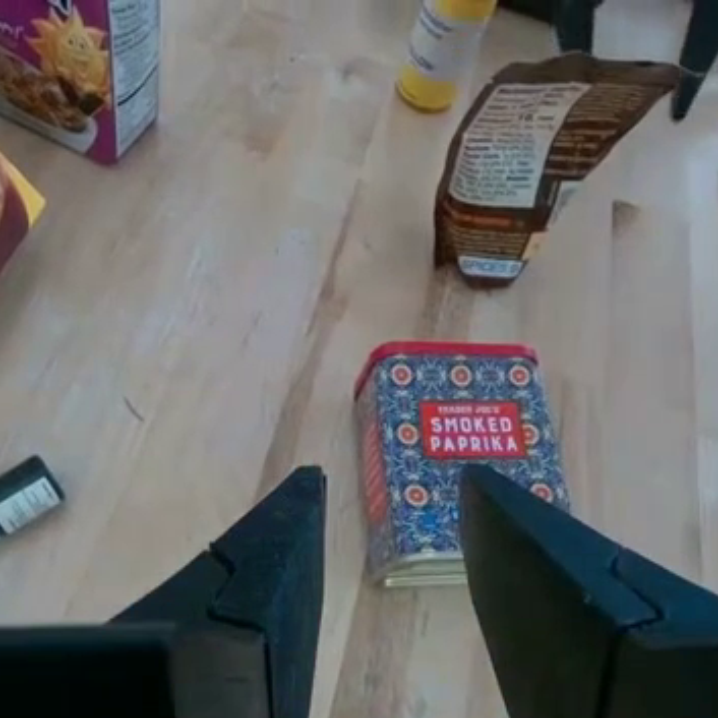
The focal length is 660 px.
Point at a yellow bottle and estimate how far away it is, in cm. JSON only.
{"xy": [440, 49], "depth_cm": 34.1}
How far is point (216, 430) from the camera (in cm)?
26.0
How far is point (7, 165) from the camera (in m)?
0.25
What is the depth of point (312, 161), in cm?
33.9
